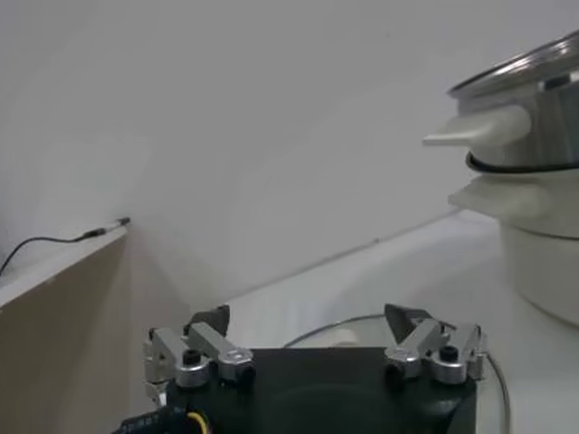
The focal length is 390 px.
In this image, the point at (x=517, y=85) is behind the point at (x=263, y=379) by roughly 11.5 cm.
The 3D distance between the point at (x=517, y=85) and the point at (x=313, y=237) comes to 48.1 cm.
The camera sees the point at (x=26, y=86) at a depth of 68.0 cm.
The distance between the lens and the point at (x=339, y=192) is 69.3 cm.
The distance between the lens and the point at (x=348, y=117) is 66.2 cm.
